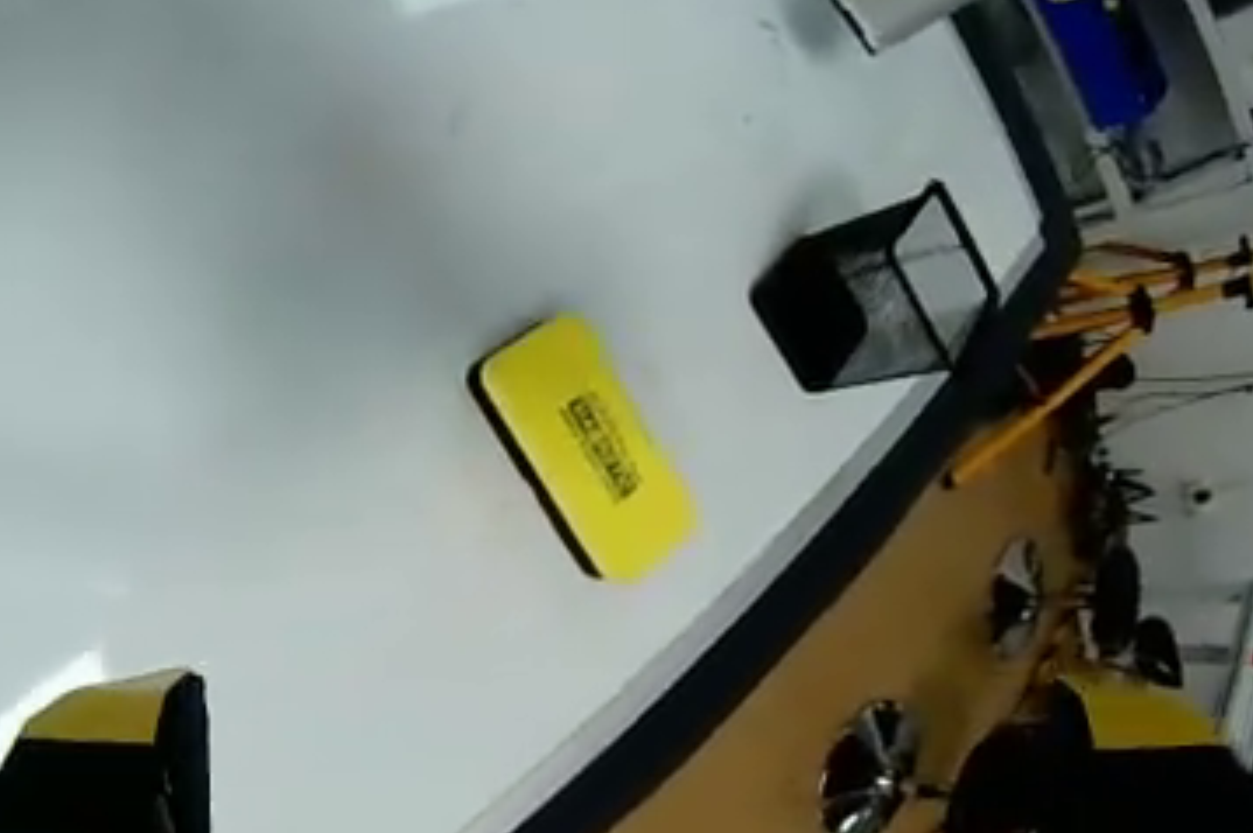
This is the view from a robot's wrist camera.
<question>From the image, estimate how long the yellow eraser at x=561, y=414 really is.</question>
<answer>110 millimetres</answer>
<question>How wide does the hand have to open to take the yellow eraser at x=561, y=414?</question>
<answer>51 millimetres</answer>
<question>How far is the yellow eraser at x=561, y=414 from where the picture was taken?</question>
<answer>291 millimetres</answer>
